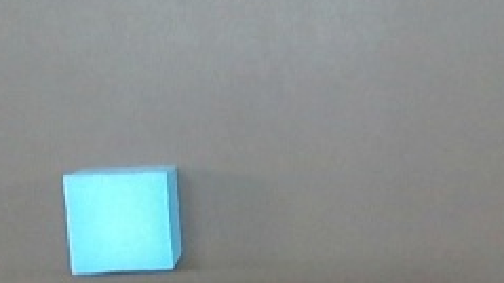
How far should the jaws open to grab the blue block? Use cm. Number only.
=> 7.1
